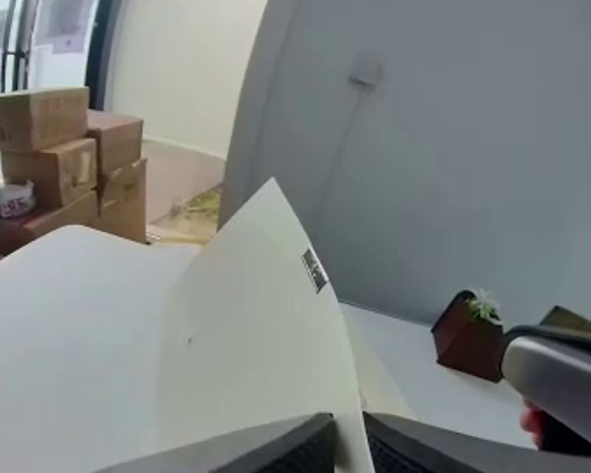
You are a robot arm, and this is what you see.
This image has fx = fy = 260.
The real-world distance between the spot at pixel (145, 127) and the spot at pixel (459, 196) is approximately 59.3 in.
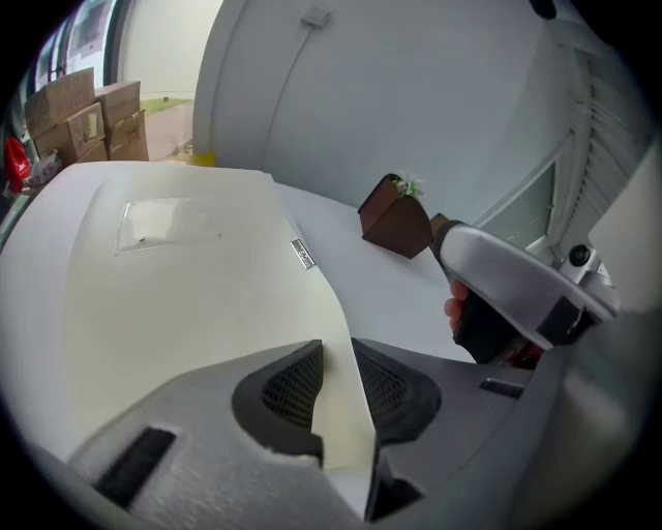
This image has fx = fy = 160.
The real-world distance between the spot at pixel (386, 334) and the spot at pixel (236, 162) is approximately 36.5 in.
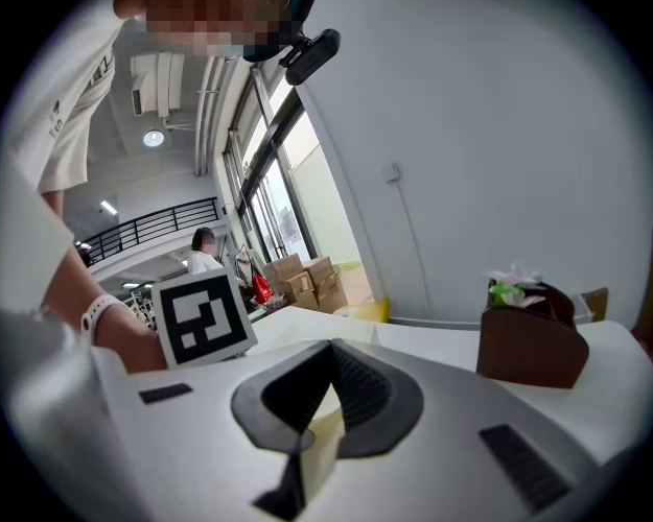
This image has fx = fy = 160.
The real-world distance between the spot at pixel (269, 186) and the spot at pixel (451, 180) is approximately 95.8 in.
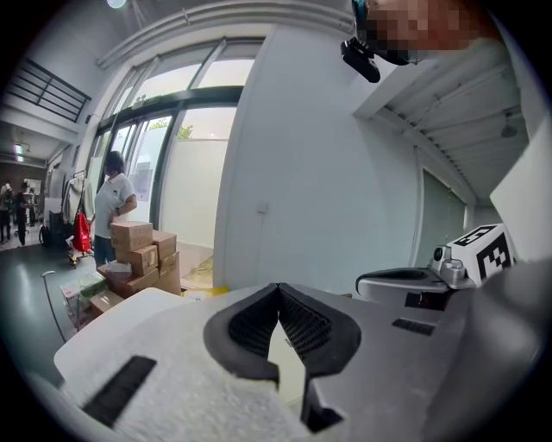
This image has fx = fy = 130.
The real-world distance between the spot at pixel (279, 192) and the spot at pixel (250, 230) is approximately 15.1 in.
